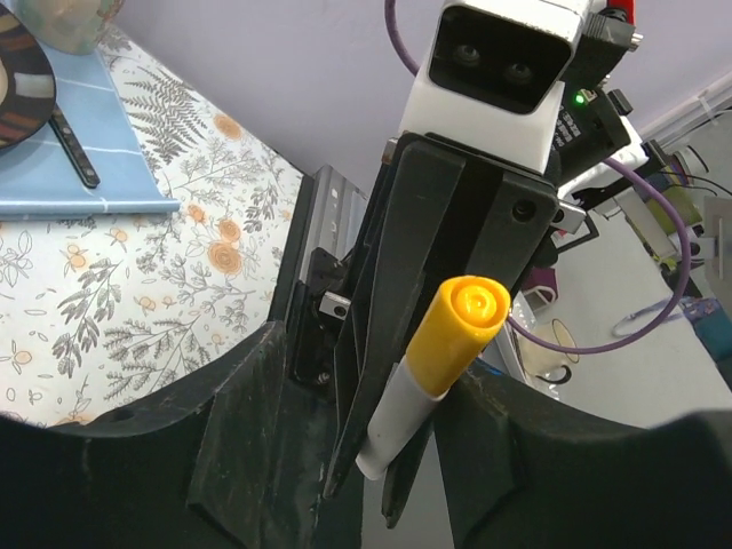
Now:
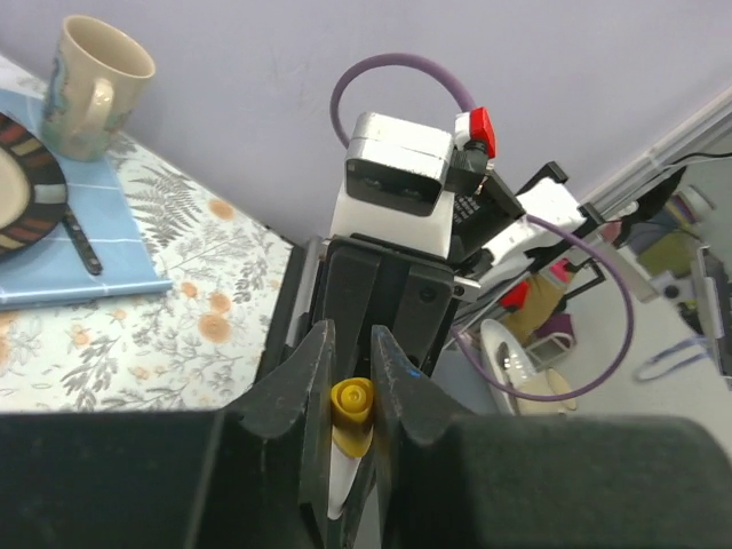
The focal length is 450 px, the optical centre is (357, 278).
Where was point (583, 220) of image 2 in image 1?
[646, 159]
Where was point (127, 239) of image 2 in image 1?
[126, 150]
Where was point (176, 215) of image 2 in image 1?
[179, 128]
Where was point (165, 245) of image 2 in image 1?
[168, 161]
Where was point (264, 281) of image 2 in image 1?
[275, 211]
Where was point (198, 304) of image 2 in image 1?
[207, 230]
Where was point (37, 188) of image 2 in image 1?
[17, 77]
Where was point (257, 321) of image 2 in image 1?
[270, 254]
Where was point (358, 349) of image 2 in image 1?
moved
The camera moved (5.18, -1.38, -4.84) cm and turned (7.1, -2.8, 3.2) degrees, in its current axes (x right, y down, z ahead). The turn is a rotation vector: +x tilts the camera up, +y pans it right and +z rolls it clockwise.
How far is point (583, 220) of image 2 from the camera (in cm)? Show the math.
In image 1: (646, 159)
Lens distortion: small
With the camera's turn undone = (646, 159) rotated by (-7.1, 2.8, -3.2) degrees = (664, 198)
Disparity in x = 664 − 583 = 81 px
Pixels from centre = 664 − 357 = 307 px
Depth = (focal length × move right − pixels from centre × move ahead) / disparity = (450 × 5.18 − 307 × (-4.84)) / 81 = (2331 − (-1485.88)) / 81 = 3816.88 / 81 = 47.1 cm
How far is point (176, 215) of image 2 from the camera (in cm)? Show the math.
In image 1: (179, 128)
Lens distortion: small
With the camera's turn undone = (179, 128) rotated by (-7.1, 2.8, -3.2) degrees = (203, 199)
Disparity in x = 203 − 176 = 27 px
Pixels from centre = 203 − 357 = -154 px
Depth = (focal length × move right − pixels from centre × move ahead) / disparity = (450 × 5.18 − (-154) × (-4.84)) / 27 = (2331 − 745.36) / 27 = 1585.64 / 27 = 58.7 cm
